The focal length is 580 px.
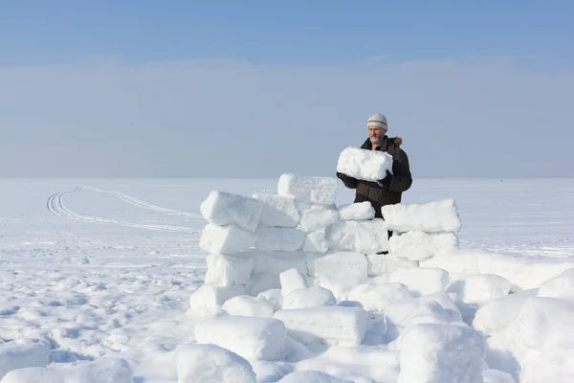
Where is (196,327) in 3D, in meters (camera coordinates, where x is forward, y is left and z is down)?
(3.52, 0.55, 0.83)

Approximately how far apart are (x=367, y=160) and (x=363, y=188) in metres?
0.35

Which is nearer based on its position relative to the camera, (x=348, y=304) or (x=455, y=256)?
(x=348, y=304)

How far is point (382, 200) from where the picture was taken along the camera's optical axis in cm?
543

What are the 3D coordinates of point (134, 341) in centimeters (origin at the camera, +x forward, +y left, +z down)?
(409, 108, 106)

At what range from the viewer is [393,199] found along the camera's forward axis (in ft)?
18.0

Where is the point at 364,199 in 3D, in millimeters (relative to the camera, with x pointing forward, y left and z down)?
(5484, -733, 77)

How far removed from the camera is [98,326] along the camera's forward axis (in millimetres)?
4512

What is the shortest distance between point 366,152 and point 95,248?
6229 mm

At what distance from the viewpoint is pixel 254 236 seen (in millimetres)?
5164

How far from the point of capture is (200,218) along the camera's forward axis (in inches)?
628

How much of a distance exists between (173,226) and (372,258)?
9126 millimetres

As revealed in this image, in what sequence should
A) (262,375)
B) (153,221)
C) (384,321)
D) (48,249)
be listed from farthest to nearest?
(153,221)
(48,249)
(384,321)
(262,375)

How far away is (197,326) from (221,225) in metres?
1.59

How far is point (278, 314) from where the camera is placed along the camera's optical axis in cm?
356

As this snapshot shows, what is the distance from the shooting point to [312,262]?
5.25 m

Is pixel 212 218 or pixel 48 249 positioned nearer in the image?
pixel 212 218

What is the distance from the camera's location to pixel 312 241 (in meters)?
5.23

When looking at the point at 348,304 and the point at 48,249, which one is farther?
the point at 48,249

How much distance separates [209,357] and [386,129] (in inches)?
133

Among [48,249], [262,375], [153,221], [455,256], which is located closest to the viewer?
[262,375]

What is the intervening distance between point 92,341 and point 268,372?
1.75 m

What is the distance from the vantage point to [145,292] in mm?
5801
